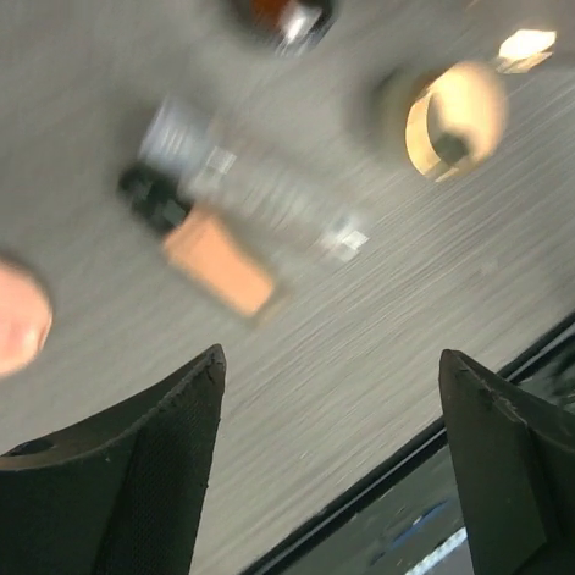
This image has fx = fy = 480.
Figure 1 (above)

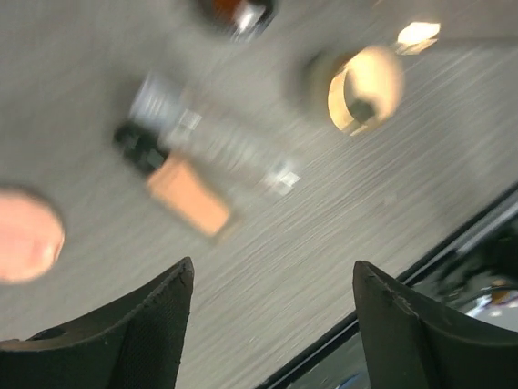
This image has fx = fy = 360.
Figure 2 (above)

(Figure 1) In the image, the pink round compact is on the left.
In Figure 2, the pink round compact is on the left.
